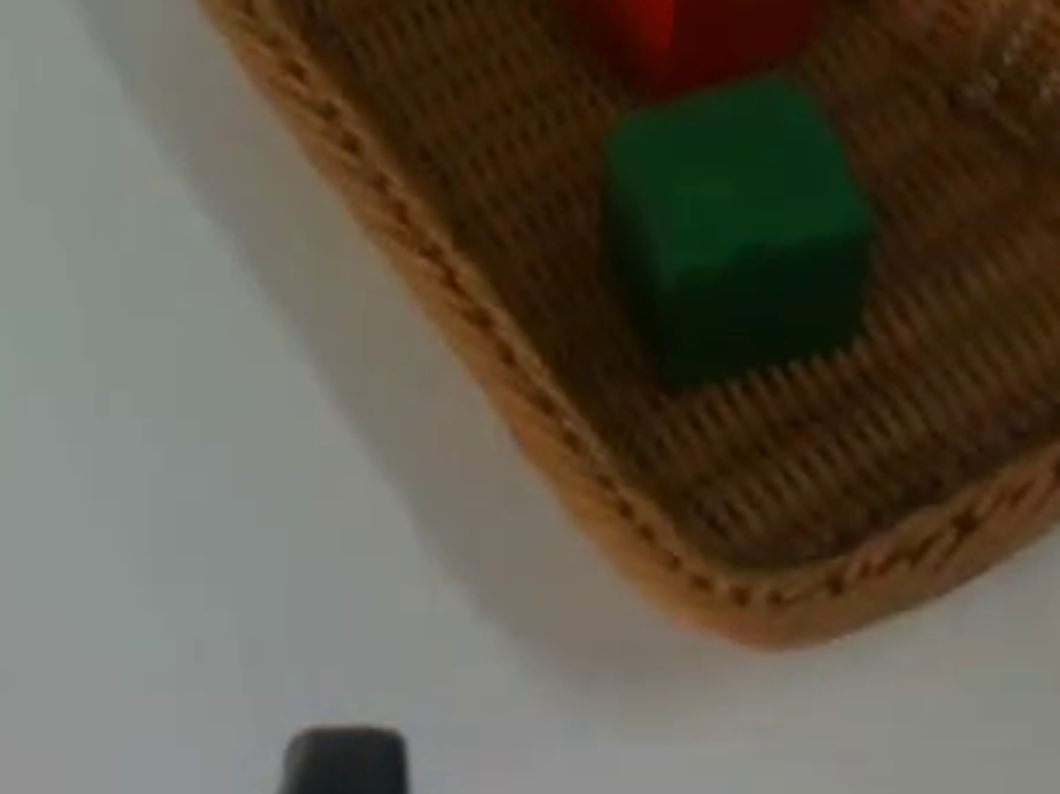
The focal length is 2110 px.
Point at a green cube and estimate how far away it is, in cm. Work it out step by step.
Pixel: (737, 215)
Endpoints: (697, 93), (774, 362)
Size in the image = √((774 − 697)² + (362 − 93)²) = 280 px
Real size ≈ 6.8 cm
Depth = focal length × real size / size in the image = 2110 × 6.8 / 280 = 51.2 cm
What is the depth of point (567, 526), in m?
0.509
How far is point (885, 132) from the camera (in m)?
0.551
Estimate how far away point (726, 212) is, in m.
0.480
